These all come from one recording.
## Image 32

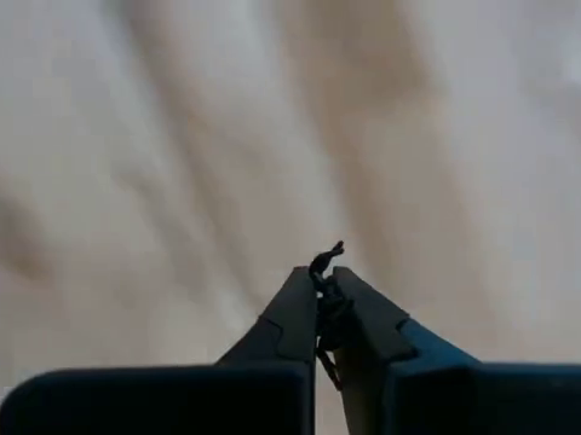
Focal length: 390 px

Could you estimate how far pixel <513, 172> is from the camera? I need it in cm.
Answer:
13.4 cm
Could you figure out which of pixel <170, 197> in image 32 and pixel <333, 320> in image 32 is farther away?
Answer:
pixel <170, 197> in image 32
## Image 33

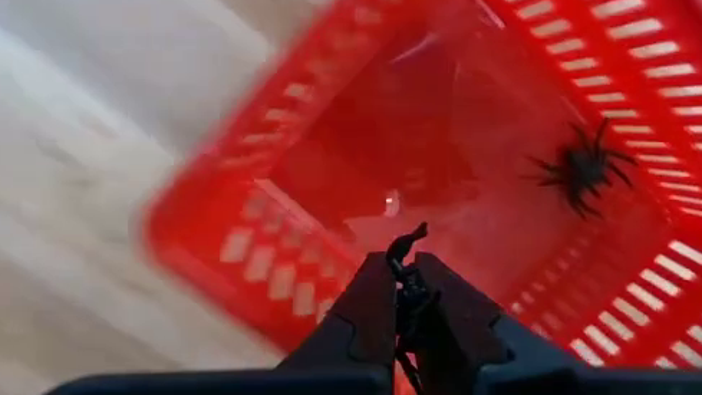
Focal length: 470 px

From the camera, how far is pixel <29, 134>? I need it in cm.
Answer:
13.5 cm
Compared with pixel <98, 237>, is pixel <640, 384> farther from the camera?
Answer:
no
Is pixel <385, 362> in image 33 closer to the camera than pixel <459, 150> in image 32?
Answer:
yes
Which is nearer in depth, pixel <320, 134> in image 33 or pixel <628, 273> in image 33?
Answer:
pixel <320, 134> in image 33
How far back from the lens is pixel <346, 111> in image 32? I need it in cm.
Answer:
12.8 cm
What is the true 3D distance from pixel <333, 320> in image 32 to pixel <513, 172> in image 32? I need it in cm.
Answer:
9.0 cm
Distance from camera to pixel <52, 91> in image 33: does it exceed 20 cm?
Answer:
no
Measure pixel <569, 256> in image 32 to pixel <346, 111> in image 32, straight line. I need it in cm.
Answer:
9.8 cm
